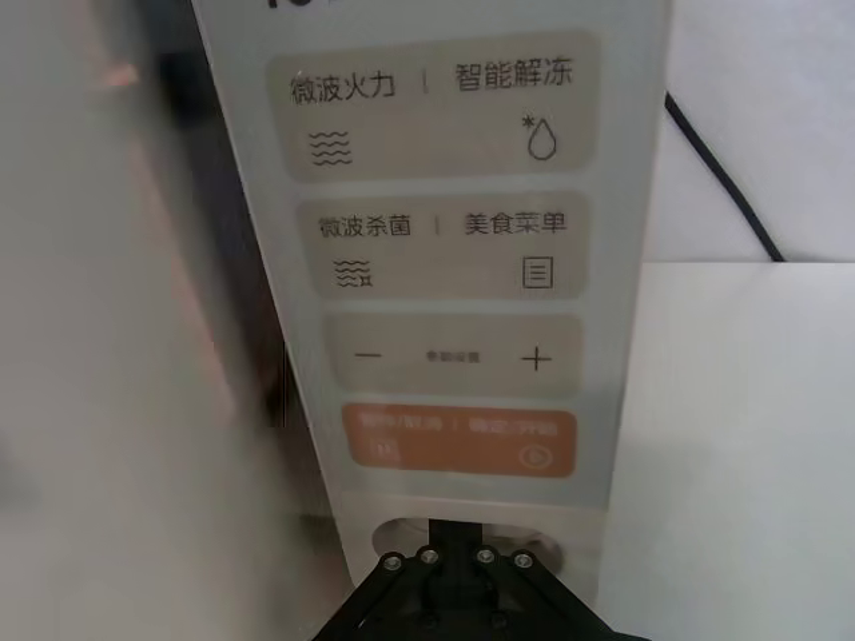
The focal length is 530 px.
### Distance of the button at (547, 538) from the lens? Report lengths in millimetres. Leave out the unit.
149

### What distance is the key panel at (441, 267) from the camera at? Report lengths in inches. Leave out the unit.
4

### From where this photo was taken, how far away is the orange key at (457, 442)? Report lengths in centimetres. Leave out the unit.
13

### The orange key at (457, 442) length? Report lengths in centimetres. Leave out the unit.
6

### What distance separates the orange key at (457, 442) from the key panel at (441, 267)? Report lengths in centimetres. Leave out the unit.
5

